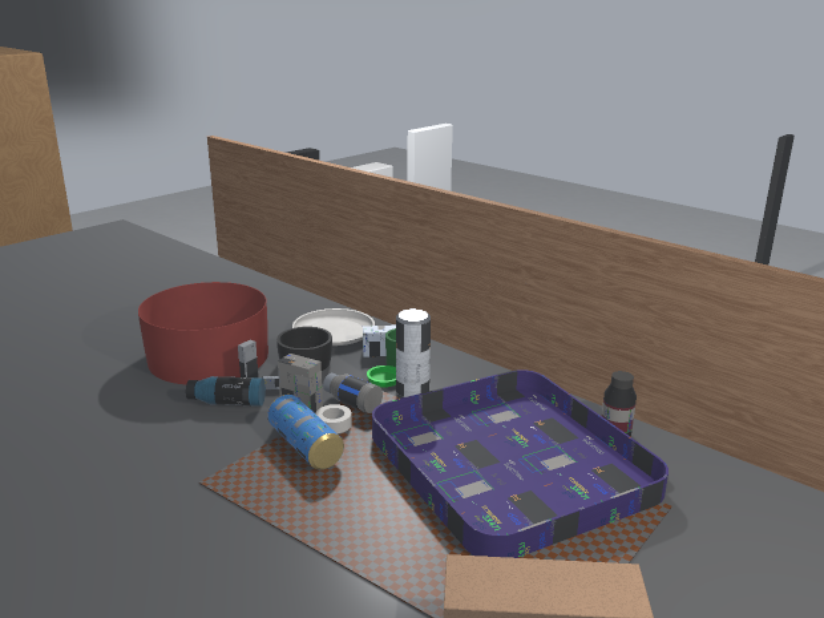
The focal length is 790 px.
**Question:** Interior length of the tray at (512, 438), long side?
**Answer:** 0.322 m

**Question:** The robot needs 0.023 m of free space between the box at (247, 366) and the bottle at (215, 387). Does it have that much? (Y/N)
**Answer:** N

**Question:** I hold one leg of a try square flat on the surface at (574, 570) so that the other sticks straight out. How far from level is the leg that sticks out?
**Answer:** 90 deg

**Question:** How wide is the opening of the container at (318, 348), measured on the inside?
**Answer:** 0.082 m

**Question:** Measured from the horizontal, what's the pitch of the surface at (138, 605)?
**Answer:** 0 deg

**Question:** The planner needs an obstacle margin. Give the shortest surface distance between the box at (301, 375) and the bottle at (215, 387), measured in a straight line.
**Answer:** 0.034 m

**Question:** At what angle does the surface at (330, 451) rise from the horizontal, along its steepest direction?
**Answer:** 90 deg

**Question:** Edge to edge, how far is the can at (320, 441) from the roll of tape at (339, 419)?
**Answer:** 0.010 m

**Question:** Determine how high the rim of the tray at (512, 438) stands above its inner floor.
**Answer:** 0.034 m

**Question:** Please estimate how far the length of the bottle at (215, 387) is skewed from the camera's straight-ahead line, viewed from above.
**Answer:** 87 deg

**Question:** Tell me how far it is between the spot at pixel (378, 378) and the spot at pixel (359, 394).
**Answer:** 0.120 m

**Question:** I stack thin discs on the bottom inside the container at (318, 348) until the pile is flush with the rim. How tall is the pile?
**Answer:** 0.044 m

